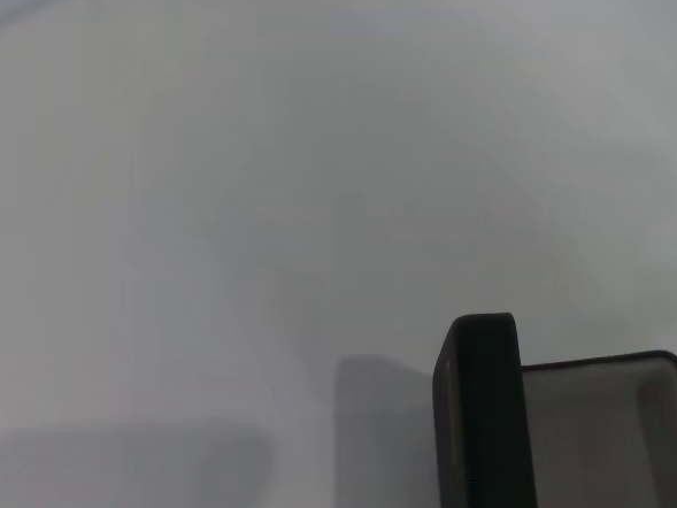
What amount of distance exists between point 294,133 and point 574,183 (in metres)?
0.13

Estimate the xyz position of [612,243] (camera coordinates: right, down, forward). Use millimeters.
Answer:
(117, -5, 305)

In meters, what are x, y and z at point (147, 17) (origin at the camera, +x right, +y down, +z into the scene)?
(-0.098, -0.122, 0.364)

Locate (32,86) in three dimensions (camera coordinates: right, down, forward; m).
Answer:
(-0.152, -0.083, 0.349)

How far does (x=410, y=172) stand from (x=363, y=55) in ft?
0.23

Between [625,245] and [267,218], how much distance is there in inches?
6.13

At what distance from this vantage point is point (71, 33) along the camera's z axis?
0.36 metres

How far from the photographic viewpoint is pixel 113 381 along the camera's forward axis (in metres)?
0.29

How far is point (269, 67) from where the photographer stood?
0.35 meters

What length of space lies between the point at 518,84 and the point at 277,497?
217 mm

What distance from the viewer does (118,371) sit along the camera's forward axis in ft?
0.96

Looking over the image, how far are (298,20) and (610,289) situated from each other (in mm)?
199

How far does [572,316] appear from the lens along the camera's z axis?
29.4cm

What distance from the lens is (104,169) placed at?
329mm

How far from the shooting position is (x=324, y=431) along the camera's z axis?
281mm

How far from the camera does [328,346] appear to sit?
11.55 inches

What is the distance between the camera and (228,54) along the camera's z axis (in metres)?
0.35
